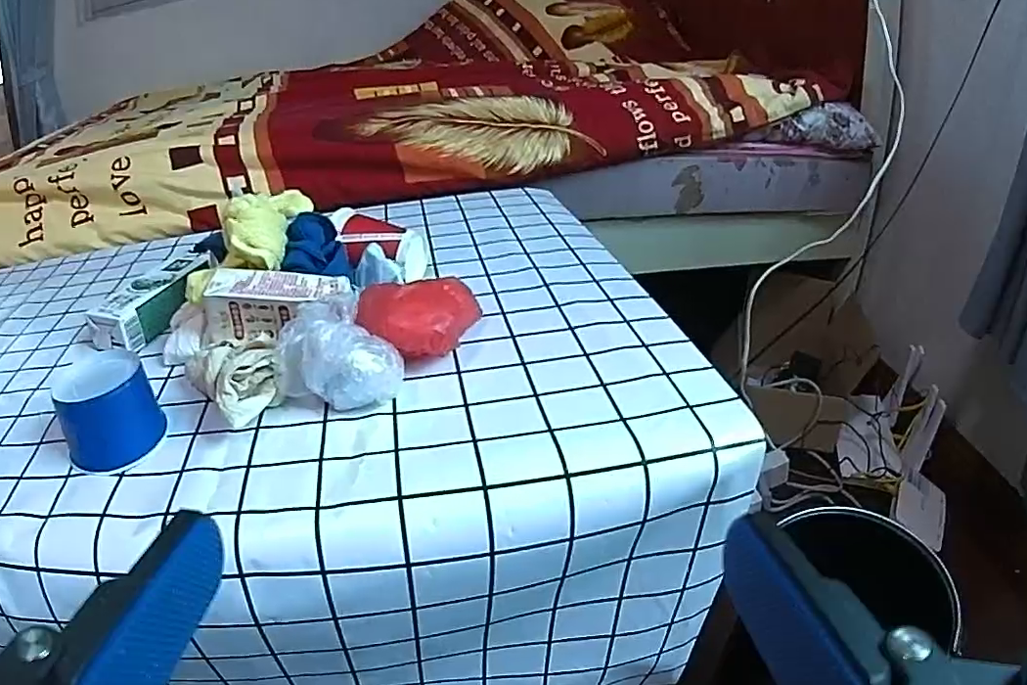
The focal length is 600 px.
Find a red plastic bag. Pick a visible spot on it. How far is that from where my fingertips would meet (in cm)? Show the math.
Where the fingertips would meet: pixel (464, 500), depth ≈ 13.1 cm
Red plastic bag: pixel (422, 319), depth ≈ 39.9 cm
Forward = object depth - fingertip depth = 39.9 - 13.1 = 26.8 cm
Right of the fingertips ≈ -2.9 cm
Down from the fingertips ≈ -5.2 cm
Straight-line distance = sqrt(forward^2 + right^2 + down^2) = sqrt(26.8^2 + (-2.9)^2 + (-5.2)^2) = 27.5 cm
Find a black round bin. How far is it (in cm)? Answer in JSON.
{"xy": [900, 580], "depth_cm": 46.9}
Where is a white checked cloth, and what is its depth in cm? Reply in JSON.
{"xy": [481, 567], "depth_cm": 31.2}
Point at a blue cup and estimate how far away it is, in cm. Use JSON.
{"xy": [111, 421], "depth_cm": 32.6}
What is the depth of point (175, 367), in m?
0.442
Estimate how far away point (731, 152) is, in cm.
85.5
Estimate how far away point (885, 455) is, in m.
0.841
